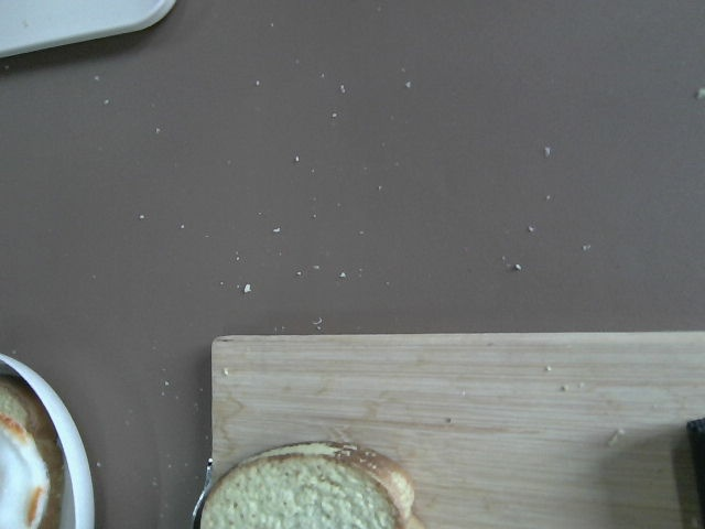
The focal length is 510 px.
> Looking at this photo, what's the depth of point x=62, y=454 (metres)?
0.306 metres
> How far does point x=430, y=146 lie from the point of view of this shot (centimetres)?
25.3 centimetres
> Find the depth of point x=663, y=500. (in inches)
7.7 inches
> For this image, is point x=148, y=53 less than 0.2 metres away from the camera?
No
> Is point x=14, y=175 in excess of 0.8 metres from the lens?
No
